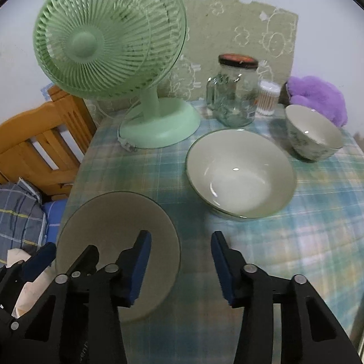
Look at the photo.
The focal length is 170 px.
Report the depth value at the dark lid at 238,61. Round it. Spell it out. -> Nine inches
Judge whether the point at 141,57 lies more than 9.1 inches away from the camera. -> No
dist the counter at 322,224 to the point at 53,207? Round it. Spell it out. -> Thirty-five inches
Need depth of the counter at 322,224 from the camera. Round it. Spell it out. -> Seven inches
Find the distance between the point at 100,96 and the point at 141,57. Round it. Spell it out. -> Four inches
